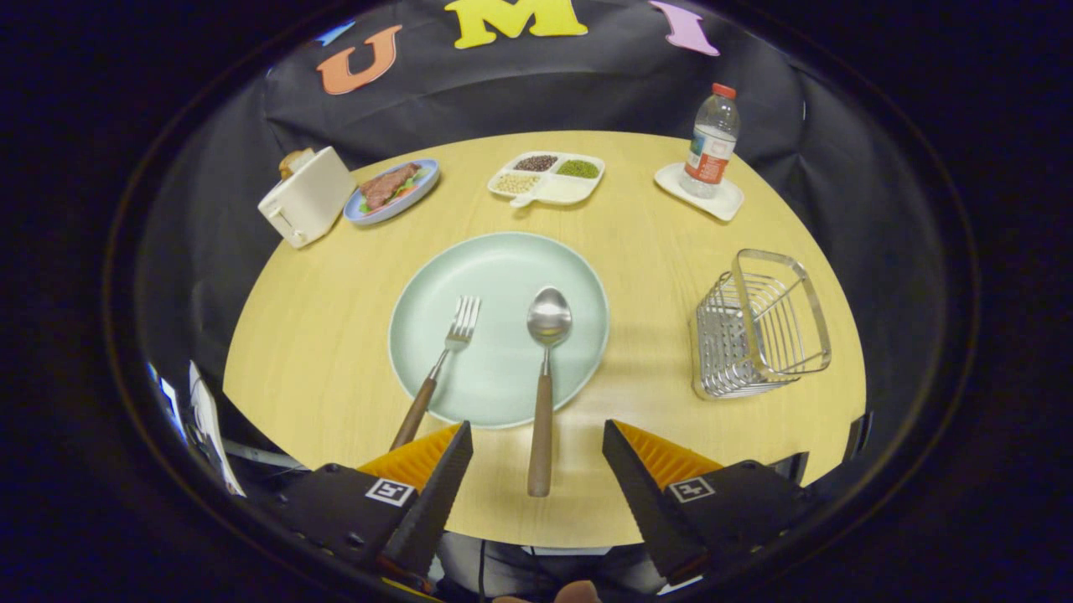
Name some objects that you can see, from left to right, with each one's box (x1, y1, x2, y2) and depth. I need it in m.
1. blue oval plate: [343, 159, 439, 224]; 0.383 m
2. meat steak: [360, 162, 420, 209]; 0.373 m
3. light green plate: [389, 232, 609, 428]; 0.217 m
4. metal fork: [391, 296, 480, 450]; 0.245 m
5. white divided dish: [488, 151, 605, 208]; 0.349 m
6. white divided dish: [655, 162, 744, 221]; 0.323 m

